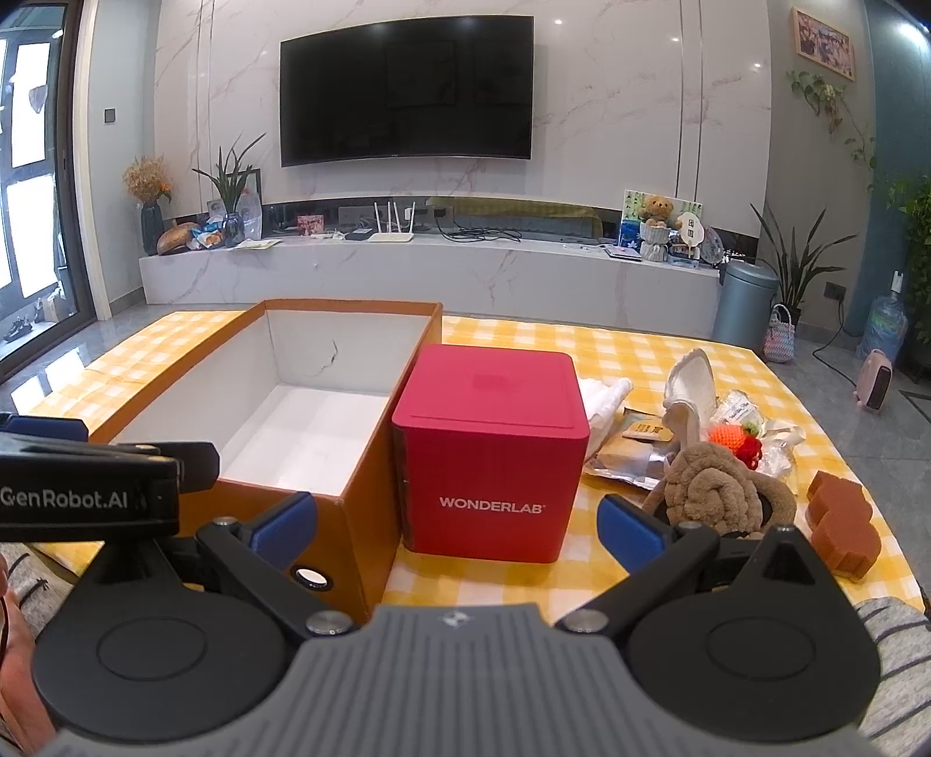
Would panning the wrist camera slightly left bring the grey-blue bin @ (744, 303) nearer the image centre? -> no
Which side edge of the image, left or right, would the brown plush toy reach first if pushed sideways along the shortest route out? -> right
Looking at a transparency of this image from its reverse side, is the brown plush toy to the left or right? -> left
